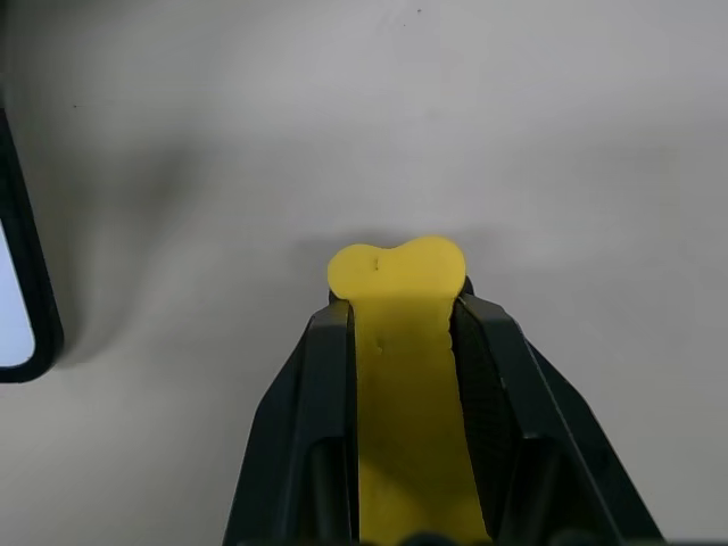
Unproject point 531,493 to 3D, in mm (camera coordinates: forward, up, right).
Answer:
(63, -31, 25)

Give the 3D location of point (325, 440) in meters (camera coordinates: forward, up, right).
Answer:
(0.060, -0.023, -0.004)

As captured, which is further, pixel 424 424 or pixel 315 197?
pixel 315 197

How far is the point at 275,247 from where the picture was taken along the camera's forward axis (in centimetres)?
11.6

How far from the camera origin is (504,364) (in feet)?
0.23

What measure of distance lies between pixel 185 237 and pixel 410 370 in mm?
69

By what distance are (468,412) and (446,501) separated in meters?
0.02

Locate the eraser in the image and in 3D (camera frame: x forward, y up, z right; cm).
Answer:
(396, 374), at (8.9, -2.0, 0.8)

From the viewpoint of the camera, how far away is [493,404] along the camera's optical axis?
0.07 metres

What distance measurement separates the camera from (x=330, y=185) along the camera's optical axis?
12.1cm

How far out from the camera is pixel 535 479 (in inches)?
2.45

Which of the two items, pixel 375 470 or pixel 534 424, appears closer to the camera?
pixel 534 424

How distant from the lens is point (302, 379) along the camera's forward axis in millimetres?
69

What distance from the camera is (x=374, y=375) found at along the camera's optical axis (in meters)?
0.09

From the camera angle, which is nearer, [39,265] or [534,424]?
[534,424]

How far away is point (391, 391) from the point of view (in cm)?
8.8

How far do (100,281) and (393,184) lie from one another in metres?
0.08

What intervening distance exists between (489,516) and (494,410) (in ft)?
0.06
